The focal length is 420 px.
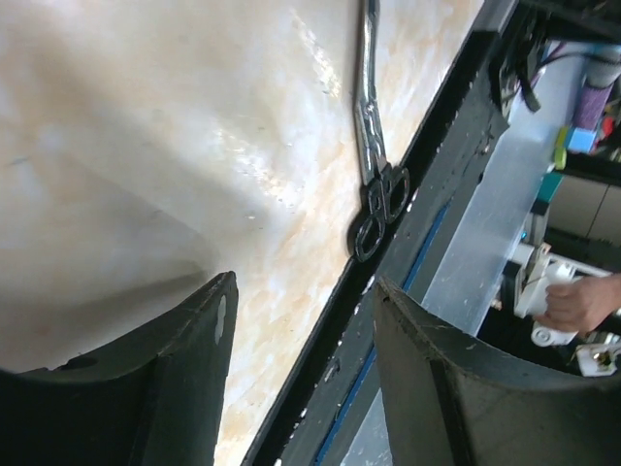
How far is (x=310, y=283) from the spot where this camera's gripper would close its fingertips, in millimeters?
65

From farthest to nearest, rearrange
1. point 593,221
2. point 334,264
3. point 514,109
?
1. point 593,221
2. point 514,109
3. point 334,264

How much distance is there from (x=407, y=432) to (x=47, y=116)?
108mm

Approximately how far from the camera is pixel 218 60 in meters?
0.122

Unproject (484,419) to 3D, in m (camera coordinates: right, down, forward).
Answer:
(0.024, 0.025, 0.057)

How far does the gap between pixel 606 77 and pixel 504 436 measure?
0.818 meters

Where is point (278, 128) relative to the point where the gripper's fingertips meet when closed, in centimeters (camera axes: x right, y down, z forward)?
(-0.8, -5.7, 0.4)

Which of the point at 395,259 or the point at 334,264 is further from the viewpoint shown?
the point at 395,259

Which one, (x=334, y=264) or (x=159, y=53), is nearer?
(x=159, y=53)

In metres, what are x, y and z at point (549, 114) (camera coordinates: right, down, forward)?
(0.331, -0.165, 0.583)

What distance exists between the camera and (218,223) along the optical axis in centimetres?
14.5

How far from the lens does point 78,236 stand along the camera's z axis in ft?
0.345

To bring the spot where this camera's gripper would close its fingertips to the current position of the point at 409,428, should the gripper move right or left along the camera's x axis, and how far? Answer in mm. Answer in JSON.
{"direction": "right", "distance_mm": 26}

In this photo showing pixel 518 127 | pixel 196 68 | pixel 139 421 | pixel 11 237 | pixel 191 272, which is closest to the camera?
pixel 139 421

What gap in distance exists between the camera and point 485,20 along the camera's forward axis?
0.294 meters

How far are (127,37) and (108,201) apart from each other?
0.134ft

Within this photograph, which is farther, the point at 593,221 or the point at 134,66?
the point at 593,221

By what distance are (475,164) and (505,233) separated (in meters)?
0.292

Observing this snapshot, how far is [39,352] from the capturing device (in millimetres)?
107

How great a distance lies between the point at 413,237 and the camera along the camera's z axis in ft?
1.018

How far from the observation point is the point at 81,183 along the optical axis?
10.1 centimetres

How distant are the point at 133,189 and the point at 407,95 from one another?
0.542ft

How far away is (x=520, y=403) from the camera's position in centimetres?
4.8

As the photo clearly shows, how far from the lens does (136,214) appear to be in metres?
0.117

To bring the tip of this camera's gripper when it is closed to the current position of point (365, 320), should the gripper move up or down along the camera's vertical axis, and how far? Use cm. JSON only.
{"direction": "down", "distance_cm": 4.1}

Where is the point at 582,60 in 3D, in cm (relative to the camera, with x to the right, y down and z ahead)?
(41.4, -26.2, 64.1)
